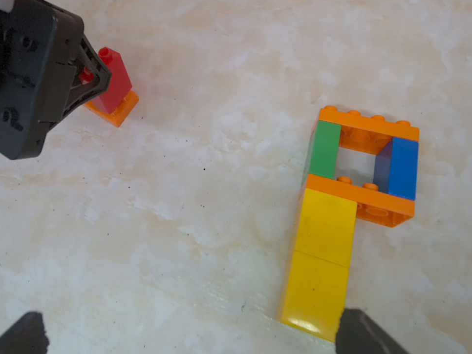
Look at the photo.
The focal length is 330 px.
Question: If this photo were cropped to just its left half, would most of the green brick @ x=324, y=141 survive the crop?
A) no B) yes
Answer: A) no

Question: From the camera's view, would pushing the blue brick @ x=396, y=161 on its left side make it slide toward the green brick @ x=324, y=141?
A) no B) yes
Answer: A) no

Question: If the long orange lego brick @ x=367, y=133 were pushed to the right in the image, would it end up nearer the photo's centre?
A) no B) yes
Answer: A) no

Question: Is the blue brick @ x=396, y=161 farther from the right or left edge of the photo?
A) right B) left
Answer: B) left

